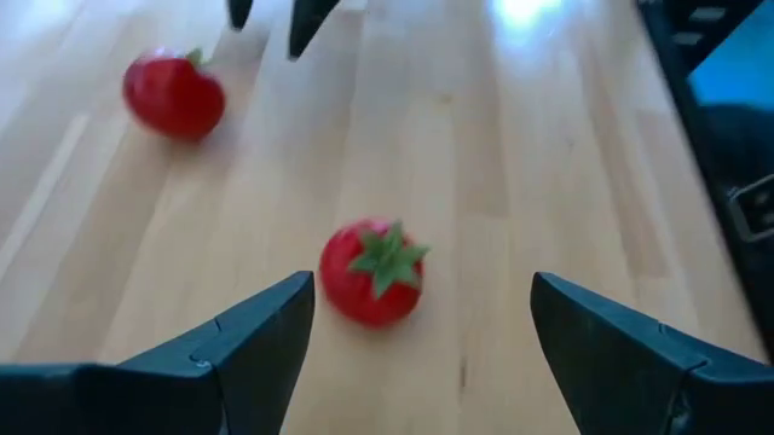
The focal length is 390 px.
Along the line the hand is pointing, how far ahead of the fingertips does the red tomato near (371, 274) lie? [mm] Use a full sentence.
Measured along the approach axis, the fingertips are short of the red tomato near (371, 274) by 116 millimeters.
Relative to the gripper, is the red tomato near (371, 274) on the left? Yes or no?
Yes
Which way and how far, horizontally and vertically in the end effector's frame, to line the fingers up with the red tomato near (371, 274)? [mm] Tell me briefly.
You'd move 22 millimeters to the left and 56 millimeters down.
